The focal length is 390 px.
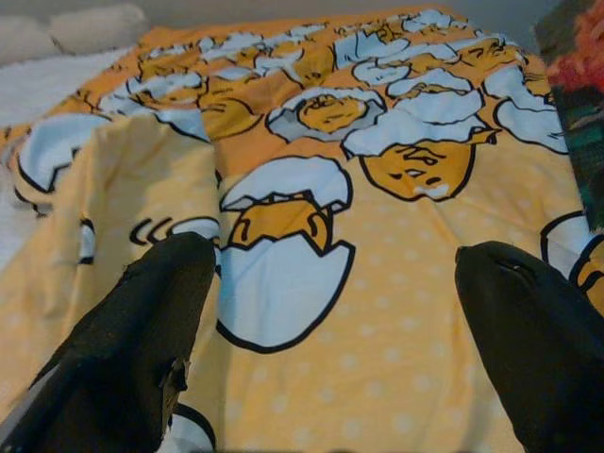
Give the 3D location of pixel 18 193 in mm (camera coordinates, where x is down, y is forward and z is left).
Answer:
(-35, 407, 305)

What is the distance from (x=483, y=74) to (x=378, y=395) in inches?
22.73

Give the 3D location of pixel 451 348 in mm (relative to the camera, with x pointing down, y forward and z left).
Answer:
(82, 259, -98)

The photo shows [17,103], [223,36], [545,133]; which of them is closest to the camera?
[545,133]

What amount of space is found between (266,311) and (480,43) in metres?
0.736

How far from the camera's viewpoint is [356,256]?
0.334m

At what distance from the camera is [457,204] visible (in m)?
0.370

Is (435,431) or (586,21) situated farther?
(586,21)

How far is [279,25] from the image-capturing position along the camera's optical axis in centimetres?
110.8

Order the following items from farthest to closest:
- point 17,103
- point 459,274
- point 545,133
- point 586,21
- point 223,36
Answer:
point 223,36 > point 17,103 > point 545,133 > point 586,21 > point 459,274

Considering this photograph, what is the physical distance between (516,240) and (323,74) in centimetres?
52.5

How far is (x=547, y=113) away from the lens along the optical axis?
0.495m

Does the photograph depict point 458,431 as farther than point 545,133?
No

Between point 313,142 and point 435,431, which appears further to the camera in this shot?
point 313,142

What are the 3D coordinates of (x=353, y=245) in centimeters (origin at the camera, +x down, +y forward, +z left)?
(1.7, 34.3, -4.2)

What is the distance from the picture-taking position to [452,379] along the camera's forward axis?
0.246 meters

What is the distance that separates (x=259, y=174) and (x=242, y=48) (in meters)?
0.617

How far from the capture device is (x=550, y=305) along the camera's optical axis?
0.229ft

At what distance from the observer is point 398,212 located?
370 mm

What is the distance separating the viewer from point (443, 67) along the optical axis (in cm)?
67.9

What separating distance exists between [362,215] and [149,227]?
0.639ft

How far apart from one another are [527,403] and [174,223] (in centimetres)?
31.5

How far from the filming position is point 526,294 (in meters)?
0.075
